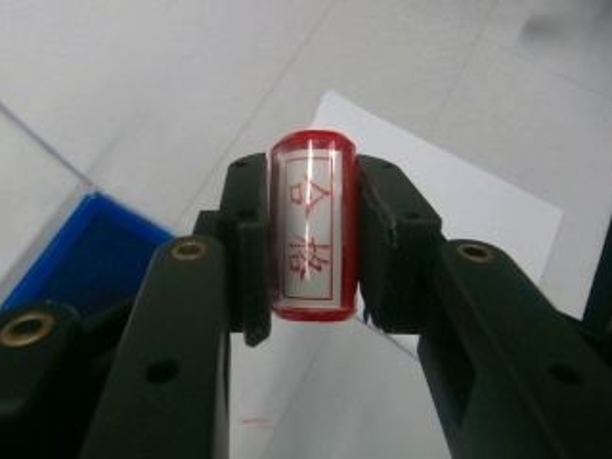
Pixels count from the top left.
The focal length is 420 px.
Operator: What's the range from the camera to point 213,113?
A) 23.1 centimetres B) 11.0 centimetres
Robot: A
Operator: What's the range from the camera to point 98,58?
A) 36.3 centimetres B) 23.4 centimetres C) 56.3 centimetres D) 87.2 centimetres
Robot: B
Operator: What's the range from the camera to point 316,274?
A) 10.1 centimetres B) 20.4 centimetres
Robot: A
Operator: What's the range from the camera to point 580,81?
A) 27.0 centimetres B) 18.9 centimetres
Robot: A
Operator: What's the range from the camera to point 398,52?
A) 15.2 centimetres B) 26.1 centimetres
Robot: B
